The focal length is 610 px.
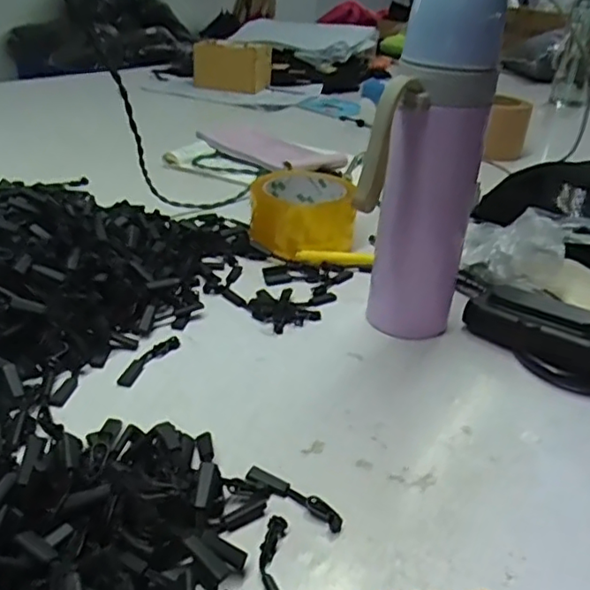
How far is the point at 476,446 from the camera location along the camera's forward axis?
0.362m

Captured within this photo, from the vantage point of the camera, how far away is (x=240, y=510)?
0.307 meters

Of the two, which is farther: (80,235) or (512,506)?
(80,235)

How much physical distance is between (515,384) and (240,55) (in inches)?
38.11

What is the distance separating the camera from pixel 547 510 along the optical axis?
32.7 centimetres

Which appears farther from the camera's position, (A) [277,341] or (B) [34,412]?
(A) [277,341]

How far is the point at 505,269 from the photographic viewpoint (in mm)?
515

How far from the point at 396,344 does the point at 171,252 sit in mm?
214

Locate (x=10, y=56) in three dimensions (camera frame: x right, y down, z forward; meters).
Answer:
(-1.114, -0.931, 2.366)

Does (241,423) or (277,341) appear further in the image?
(277,341)

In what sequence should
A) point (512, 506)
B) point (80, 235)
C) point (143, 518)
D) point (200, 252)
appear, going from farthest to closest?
point (200, 252) > point (80, 235) > point (512, 506) > point (143, 518)

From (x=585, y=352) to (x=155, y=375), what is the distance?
0.974 feet

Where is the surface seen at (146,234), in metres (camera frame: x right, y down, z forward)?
(-0.128, -0.052, 0.522)

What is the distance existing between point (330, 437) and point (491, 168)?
1.926 ft

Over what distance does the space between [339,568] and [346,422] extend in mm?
103

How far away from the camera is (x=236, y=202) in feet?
2.215

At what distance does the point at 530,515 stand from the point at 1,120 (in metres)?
1.203

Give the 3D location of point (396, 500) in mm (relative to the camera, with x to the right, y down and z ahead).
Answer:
(54, 110, 326)

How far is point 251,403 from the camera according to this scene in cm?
38.9

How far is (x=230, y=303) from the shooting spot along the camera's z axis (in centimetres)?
49.1

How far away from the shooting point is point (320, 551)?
0.293m

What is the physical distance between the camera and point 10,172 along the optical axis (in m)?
1.232

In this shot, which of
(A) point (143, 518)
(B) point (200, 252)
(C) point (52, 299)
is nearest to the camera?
(A) point (143, 518)
